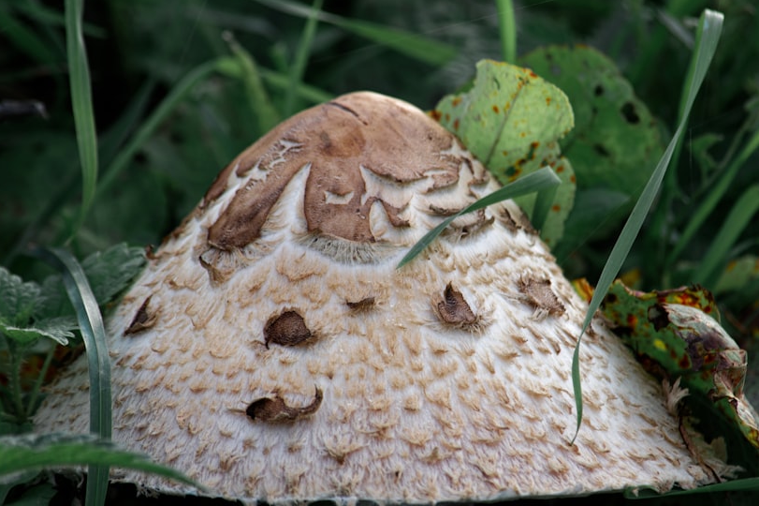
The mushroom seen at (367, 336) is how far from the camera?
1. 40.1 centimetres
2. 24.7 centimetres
2

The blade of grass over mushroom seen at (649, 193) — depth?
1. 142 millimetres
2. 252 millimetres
2

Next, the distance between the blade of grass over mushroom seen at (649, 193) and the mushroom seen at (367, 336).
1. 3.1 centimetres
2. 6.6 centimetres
2

